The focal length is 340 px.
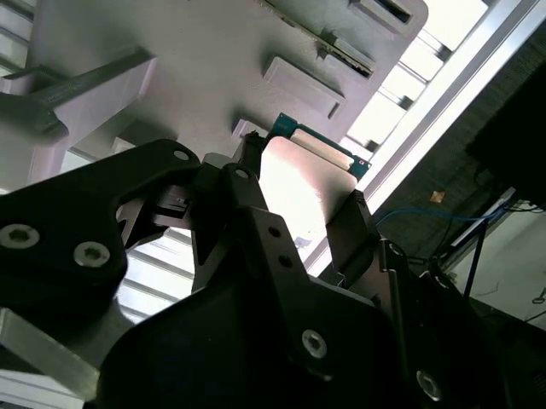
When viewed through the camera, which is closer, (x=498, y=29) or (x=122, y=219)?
(x=122, y=219)

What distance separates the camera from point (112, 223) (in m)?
0.073

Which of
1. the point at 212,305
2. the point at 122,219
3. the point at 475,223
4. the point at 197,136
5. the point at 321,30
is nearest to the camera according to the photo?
the point at 212,305

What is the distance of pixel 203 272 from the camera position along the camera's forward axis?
10.1 cm

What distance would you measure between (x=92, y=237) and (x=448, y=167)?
126.6 centimetres

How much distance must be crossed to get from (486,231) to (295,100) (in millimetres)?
1165

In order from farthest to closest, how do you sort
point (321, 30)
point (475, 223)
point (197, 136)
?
1. point (475, 223)
2. point (197, 136)
3. point (321, 30)

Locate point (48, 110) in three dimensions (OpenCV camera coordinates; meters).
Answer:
(-0.080, -0.033, 0.119)

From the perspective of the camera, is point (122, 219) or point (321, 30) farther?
point (321, 30)

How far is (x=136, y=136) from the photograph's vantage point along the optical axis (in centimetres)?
22.6

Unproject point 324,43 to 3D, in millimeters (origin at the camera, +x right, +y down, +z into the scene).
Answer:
(32, -98, 205)

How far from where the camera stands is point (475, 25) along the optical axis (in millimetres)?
220

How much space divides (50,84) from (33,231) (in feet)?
0.695

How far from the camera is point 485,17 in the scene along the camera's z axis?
0.218 meters

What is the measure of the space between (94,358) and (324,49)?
0.208 meters

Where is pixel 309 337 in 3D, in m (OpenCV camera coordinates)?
(0.007, 0.026, 0.065)

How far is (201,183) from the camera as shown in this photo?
0.109 metres

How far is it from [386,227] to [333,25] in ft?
3.828

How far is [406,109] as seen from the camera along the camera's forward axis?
249 millimetres

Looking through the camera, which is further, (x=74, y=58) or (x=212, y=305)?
(x=74, y=58)

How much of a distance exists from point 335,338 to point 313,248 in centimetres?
25.1

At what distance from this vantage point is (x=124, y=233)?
94 millimetres

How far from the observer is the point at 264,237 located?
8.4 centimetres
